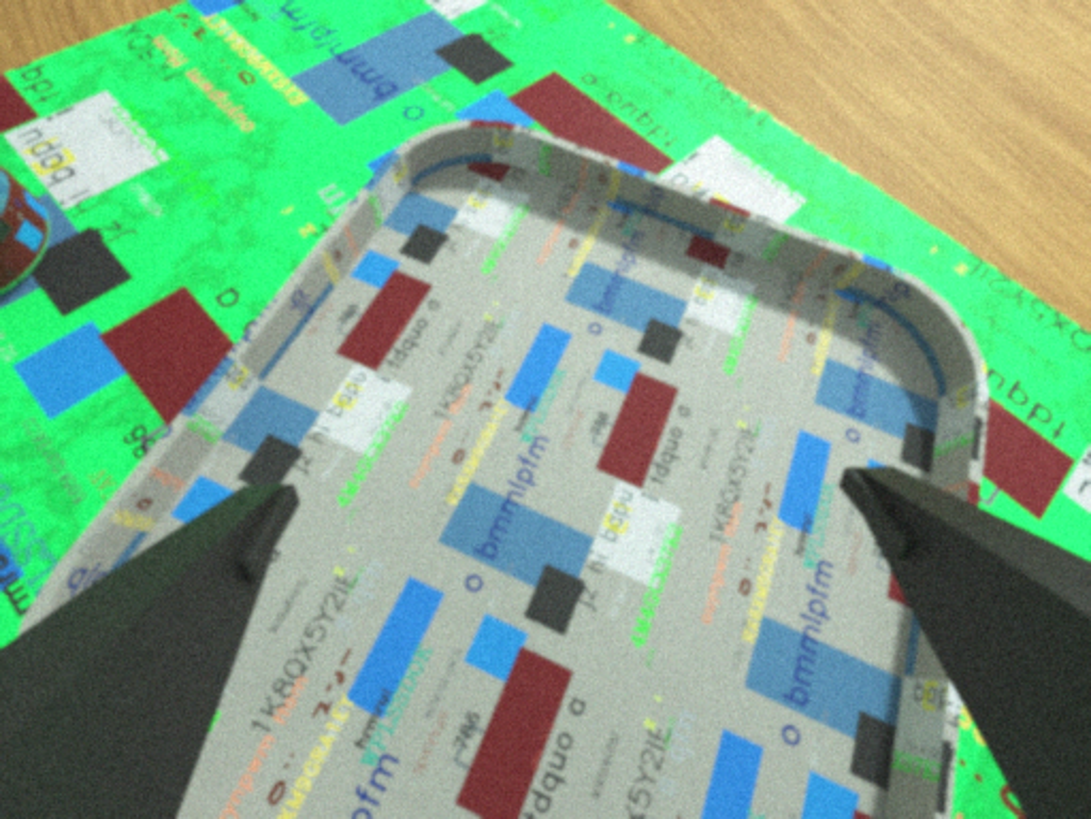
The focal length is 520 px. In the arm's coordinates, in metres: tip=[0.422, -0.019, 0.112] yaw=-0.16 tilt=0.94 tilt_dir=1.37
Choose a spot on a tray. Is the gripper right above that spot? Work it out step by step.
Tray: pixel (570, 506)
Going straight down, the gripper lands at: (542, 549)
Error right in the image ~ 0.010 m
Error up in the image ~ 0.015 m
Image right, in the arm's axes = (cos(yaw), sin(yaw)) = (cos(-0.16), sin(-0.16)) = (0.987, -0.159)
Image up, in the arm's axes = (-sin(yaw), cos(yaw)) = (0.159, 0.987)
Move = error right * image right + error up * image up = 0.010 * (0.987, -0.159) + 0.015 * (0.159, 0.987) = (0.012, 0.013) m
New position = tip + move = (0.422, -0.019) + (0.012, 0.013) = (0.434, -0.006) m
Distance to move = sqrt(0.012**2 + 0.013**2) = 0.018 m
Lined up (within 0.02 m)? 0.018 < 0.02, so yes
